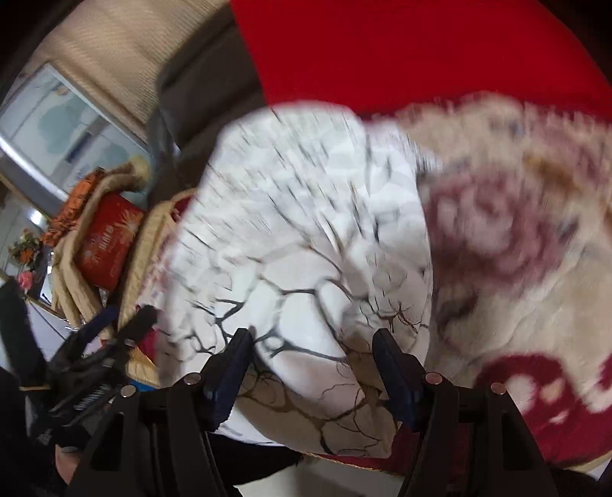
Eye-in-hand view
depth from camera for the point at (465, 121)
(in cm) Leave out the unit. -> 18.9
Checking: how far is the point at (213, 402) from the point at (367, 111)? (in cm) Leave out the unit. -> 46.5
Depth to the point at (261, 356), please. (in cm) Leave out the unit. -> 10.0
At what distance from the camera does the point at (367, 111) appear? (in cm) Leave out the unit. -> 35.5
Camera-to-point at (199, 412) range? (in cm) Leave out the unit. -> 6.2
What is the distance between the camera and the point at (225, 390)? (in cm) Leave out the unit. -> 7.3
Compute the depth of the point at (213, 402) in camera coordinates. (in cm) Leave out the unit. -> 6.7
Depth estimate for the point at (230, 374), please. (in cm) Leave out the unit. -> 7.9
